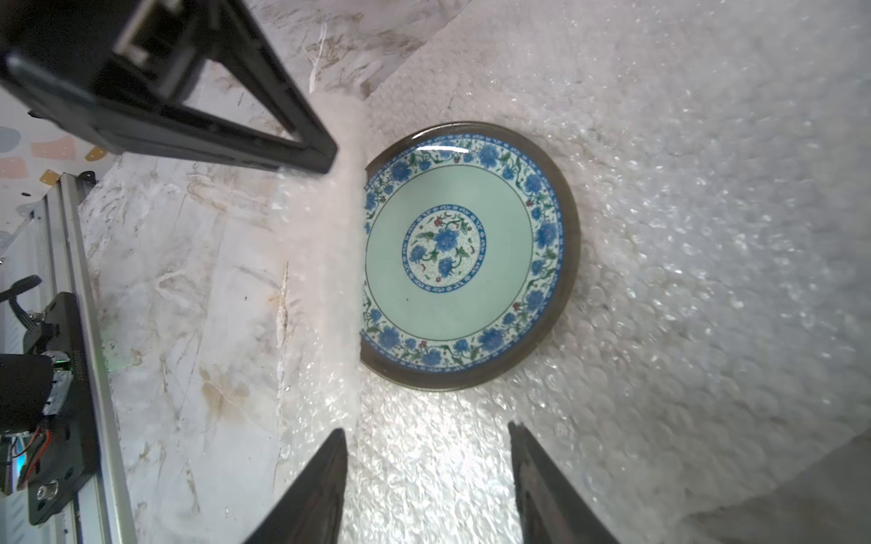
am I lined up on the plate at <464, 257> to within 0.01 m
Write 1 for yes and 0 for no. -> 0
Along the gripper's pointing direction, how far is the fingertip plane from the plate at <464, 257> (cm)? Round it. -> 11 cm forward.
